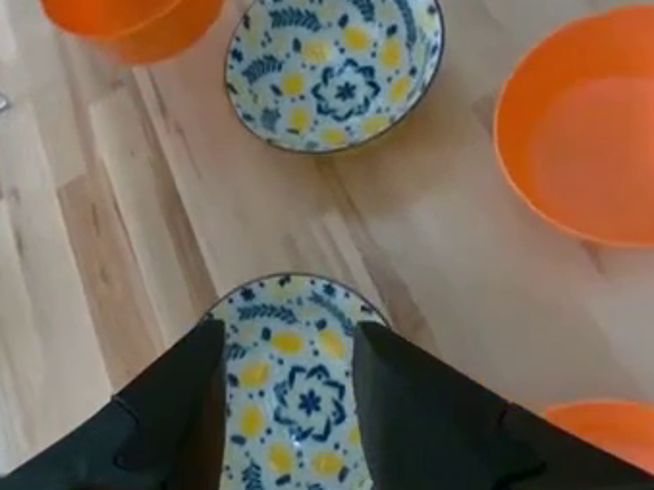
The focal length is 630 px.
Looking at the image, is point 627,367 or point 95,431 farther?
point 627,367

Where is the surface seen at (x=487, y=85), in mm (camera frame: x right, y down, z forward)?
(90, -92, 374)

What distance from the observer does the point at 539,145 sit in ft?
1.128

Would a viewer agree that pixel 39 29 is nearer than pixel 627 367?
No

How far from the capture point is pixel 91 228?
42.0cm

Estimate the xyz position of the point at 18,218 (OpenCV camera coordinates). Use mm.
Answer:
(-230, -20, 439)

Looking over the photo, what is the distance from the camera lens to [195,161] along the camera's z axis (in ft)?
1.350

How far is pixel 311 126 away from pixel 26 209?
22.7cm

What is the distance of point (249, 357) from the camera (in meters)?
0.344

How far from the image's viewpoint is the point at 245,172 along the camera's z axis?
400mm

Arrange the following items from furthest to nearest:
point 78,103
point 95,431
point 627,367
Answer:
point 78,103
point 627,367
point 95,431

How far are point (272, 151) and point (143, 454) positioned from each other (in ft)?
1.149

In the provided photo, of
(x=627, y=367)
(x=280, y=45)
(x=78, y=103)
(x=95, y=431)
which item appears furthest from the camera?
(x=78, y=103)

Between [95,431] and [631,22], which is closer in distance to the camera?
[95,431]

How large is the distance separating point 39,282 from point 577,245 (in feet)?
1.117

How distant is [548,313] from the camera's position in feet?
1.090

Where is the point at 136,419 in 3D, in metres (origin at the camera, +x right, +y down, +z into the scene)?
(-0.021, 0.019, 0.067)

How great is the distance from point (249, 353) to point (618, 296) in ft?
0.619

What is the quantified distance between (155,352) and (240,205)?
4.21 inches

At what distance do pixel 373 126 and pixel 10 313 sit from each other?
28.1 cm

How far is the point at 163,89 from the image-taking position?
1.427ft

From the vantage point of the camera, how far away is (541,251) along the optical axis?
0.341 m

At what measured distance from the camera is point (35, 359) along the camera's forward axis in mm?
404
